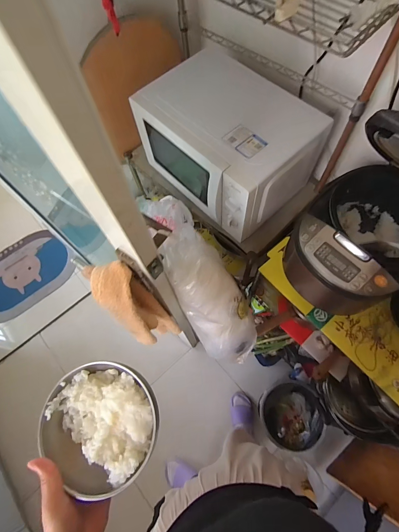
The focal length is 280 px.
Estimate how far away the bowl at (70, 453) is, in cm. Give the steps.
Endpoints: (98, 361), (98, 501)
Real span ~ 18.0 cm
Span in the image = 501 - 361 = 140 px
Distance = focal length * real span / span in the image = 280 * 18.0 / 140 = 36.0 cm
